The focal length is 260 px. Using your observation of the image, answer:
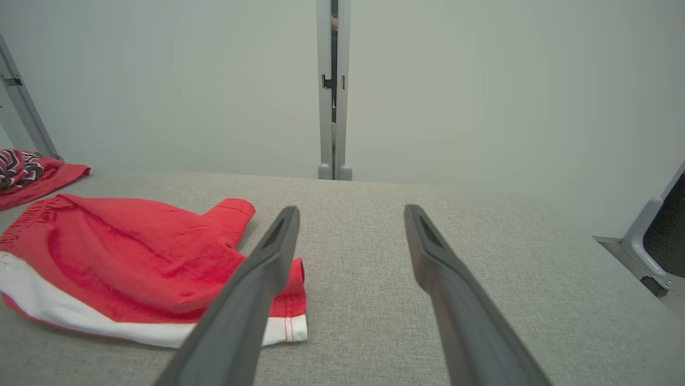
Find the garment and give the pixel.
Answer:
[32,177]

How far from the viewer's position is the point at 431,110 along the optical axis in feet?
2.422

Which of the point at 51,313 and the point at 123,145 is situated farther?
the point at 123,145

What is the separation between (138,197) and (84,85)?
2.343 ft

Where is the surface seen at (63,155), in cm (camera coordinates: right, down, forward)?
(-101.8, -13.6, 92.1)

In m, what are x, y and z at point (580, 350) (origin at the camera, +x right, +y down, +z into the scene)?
(0.207, 0.138, 0.220)

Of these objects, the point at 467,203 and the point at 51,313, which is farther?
the point at 467,203

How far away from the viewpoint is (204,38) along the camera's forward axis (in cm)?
70.3

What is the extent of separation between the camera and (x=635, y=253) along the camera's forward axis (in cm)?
75.5

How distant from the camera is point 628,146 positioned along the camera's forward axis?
0.708m

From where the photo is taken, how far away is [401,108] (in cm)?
74.5

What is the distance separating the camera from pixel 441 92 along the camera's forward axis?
0.713 m

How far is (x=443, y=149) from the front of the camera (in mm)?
788

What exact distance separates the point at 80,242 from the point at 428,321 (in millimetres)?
336

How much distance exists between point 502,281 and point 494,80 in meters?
0.602

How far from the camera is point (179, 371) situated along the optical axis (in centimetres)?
5.0

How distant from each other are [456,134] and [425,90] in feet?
0.517
